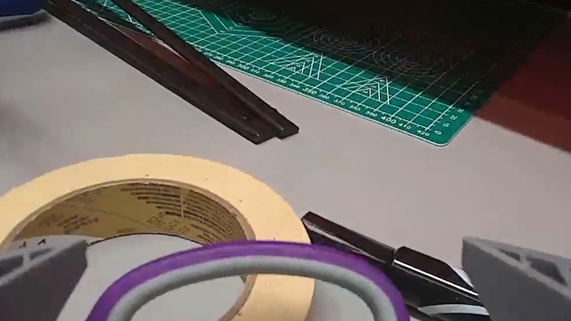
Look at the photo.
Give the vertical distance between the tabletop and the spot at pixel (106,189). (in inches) around 0.9 in
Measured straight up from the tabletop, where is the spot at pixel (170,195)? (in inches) around 0.7 in
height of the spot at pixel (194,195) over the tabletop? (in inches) around 0.8 in
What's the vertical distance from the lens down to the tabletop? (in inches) around 5.8 in
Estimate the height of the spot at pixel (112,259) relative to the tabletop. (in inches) around 0.0 in
